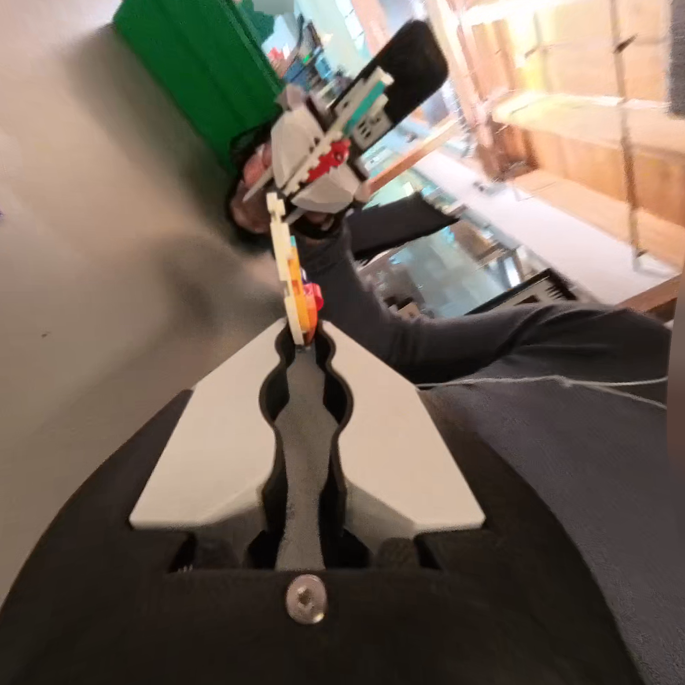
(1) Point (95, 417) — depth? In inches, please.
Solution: ~5 in
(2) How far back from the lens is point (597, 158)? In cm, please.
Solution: ~462 cm
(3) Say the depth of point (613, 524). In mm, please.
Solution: ~226 mm
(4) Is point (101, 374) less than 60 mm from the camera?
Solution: no
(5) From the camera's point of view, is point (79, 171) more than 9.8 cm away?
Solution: yes
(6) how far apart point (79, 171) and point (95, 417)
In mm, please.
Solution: ~147 mm
